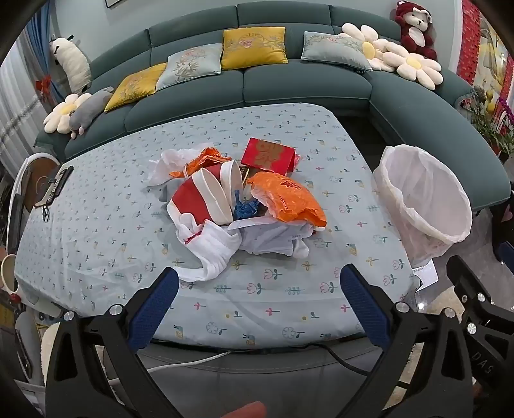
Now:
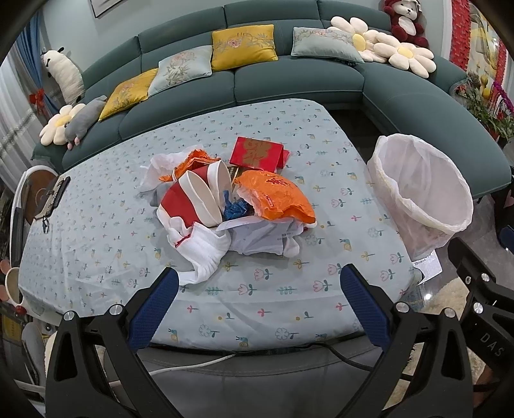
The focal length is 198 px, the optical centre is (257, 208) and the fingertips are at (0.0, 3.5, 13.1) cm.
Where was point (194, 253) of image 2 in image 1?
[205, 250]
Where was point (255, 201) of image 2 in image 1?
[270, 202]
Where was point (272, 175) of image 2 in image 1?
[285, 178]
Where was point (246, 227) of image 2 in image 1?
[258, 227]
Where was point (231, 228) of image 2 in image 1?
[243, 227]
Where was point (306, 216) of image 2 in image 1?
[318, 220]
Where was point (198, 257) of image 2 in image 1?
[208, 254]
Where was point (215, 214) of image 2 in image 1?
[227, 213]
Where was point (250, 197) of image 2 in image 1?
[265, 199]
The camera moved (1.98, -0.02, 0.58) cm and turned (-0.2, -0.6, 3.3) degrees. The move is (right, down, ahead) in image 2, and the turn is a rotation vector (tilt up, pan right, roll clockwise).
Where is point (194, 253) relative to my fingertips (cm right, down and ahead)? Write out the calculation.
Match in image 1: (205, 250)
Lens distortion: small
With the camera's turn undone = (205, 250) rotated by (0.2, 0.6, -3.3) degrees = (210, 252)
Disparity in x = 210 - 194 = 16 px
Pixels from centre = 210 - 257 = -47 px
Depth = (focal length * move right - pixels from centre * move ahead) / disparity = (198 * 1.98 - (-47) * 0.58) / 16 = (392.04 - (-27.26)) / 16 = 419.3 / 16 = 26.2 cm
Right of the camera ~ -8.8 cm
Down from the camera ~ 6.2 cm
From the fingertips = (right, down, depth) - fingertips = (-8.8, 6.2, 26.2) - (0.0, 3.5, 13.1) = (-8.8, 2.7, 13.1) cm
Between the fingers? no
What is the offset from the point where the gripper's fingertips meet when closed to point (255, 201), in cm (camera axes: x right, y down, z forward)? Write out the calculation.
Match in image 1: (270, 202)
Lens distortion: small
With the camera's turn undone = (270, 202) rotated by (0.2, 0.6, -3.3) degrees = (272, 201)
Disparity in x = 272 - 255 = 17 px
Pixels from centre = 272 - 257 = 15 px
Depth = (focal length * move right - pixels from centre * move ahead) / disparity = (198 * 1.98 - 15 * 0.58) / 17 = (392.04 - 8.7) / 17 = 383.34 / 17 = 22.5 cm
Right of the camera = (x - centre x) * depth / focal length = (255 - 257) * 22.5 / 198 = -0.2 cm
Down from the camera = (y - centre y) * depth / focal length = (201 - 208) * 22.5 / 198 = -0.8 cm
From the fingertips = (right, down, depth) - fingertips = (-0.2, -0.8, 22.5) - (0.0, 3.5, 13.1) = (-0.2, -4.3, 9.4) cm
Between the fingers? no
